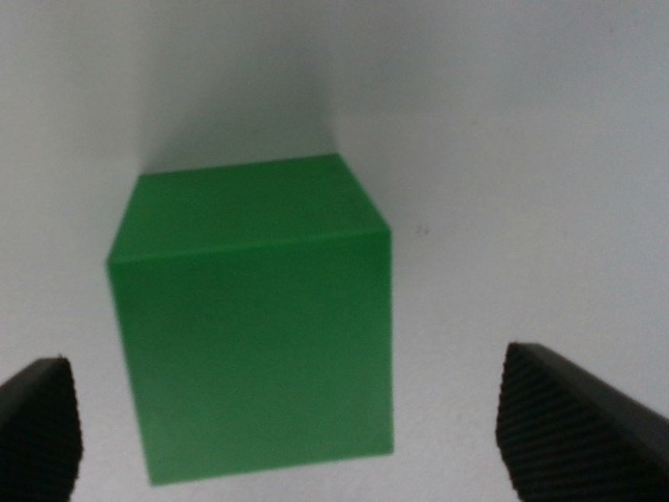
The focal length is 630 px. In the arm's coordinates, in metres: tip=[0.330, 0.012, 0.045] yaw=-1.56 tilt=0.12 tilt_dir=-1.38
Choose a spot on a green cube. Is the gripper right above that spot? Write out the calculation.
Green cube: pixel (255, 320)
Where the gripper would land: (297, 424)
Error right in the picture ≈ -0.009 m
Error up in the picture ≈ 0.024 m
Picture right, in the arm's axes = (cos(yaw), sin(yaw)) = (cos(-1.56), sin(-1.56)) = (0.011, -1.000)
Picture up, in the arm's axes = (-sin(yaw), cos(yaw)) = (1.000, 0.011)
Move = error right × picture right + error up × picture up = -0.009 × (0.011, -1.000) + 0.024 × (1.000, 0.011) = (0.024, 0.009) m
New position = tip + move = (0.330, 0.012) + (0.024, 0.009) = (0.354, 0.021) m
Length of the move = √(0.024² + 0.009²) = 0.026 m
Lined up (within 0.02 m)? 0.026 ≥ 0.02, so no
